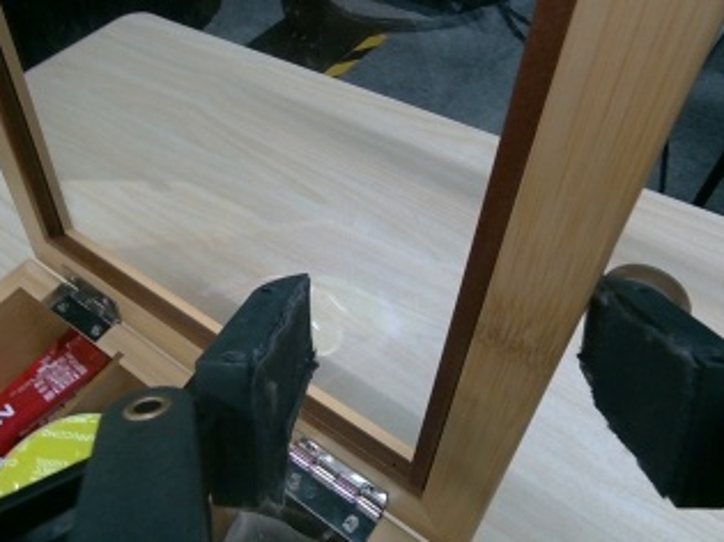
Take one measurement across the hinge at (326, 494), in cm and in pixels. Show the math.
Physical size ~ 1.8 cm
Opposite edges: (313, 513), (346, 467)
Size in the image = sqrt((346 - 313)**2 + (513 - 467)**2) = 57 px
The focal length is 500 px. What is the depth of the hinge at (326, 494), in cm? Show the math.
Distance from the camera = focal length * physical size / size in the image = 500 * 1.8 / 57 = 15.8 cm
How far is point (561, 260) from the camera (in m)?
0.08
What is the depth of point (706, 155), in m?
1.21
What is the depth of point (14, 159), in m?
0.19
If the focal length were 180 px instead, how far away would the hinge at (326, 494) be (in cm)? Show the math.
Distance from the camera = focal length * physical size / size in the image = 180 * 1.8 / 57 = 5.7 cm
